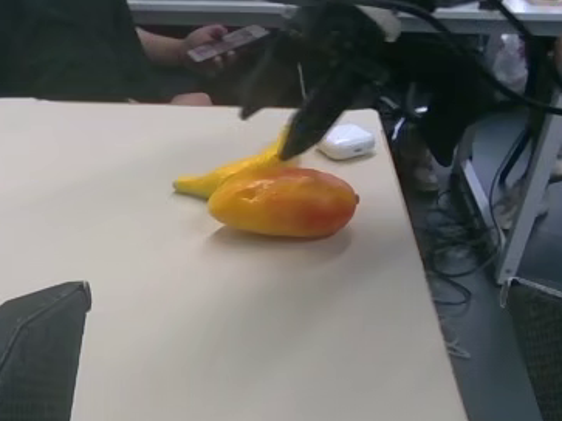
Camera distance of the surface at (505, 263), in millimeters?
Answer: 1504 millimeters
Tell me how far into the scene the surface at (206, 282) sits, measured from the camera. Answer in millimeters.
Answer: 402 millimeters
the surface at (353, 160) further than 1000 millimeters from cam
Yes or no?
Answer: no
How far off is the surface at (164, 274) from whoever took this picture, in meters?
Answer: 0.408 meters
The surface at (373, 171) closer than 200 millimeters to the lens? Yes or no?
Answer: no
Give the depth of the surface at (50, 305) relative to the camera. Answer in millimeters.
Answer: 81 millimeters
